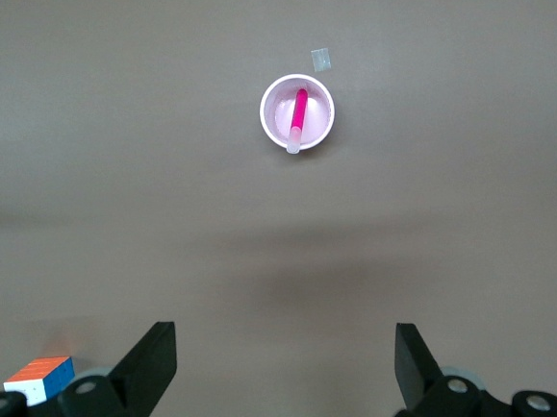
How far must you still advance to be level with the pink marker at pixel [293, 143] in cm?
Depth-wise, along the approach, the pink marker at pixel [293, 143] lies in front of the fingers by 29.8 cm.
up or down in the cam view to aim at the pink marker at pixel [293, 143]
Aiming the end effector at the pink marker at pixel [293, 143] requires, in the camera image, a move up.
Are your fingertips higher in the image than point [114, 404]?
Yes.
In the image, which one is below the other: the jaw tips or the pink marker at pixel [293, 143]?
In the image, the jaw tips are below the pink marker at pixel [293, 143].
